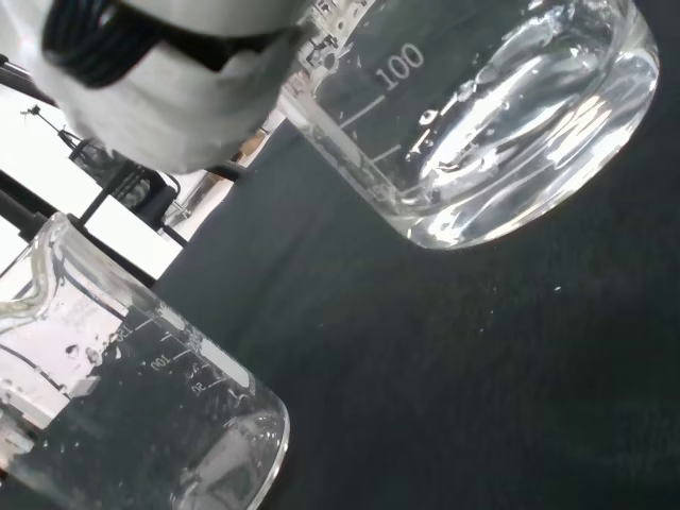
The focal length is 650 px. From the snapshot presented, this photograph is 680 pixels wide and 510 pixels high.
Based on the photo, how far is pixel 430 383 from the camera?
0.585ft

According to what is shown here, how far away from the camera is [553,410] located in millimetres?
140

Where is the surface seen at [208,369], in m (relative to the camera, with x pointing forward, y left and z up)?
(0.198, 0.041, -0.035)

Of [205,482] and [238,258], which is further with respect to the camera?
[238,258]

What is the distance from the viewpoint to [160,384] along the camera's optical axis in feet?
0.613

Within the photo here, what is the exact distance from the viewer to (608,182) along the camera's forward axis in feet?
0.612

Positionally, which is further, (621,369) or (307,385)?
(307,385)

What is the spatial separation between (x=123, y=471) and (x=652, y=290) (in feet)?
0.468

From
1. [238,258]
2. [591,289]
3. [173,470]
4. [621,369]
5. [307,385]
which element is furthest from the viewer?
[238,258]

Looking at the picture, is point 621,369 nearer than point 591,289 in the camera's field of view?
Yes

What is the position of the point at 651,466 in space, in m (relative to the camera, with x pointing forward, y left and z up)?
(0.115, -0.054, -0.037)

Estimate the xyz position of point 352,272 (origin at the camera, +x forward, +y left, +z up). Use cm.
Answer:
(27.3, -0.4, -0.7)

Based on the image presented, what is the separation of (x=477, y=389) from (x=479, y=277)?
4.6cm

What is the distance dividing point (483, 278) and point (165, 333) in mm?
97

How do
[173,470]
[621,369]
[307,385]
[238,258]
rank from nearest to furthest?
1. [621,369]
2. [173,470]
3. [307,385]
4. [238,258]

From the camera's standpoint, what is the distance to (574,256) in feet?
0.569

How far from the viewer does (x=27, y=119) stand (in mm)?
2498

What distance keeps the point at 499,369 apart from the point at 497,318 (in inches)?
0.77

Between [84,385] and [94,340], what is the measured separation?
1.2 centimetres

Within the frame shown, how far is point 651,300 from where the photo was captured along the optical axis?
143 millimetres

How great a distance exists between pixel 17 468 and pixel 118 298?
51mm

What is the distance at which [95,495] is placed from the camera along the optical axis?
0.178 metres

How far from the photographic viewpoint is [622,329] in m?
0.143
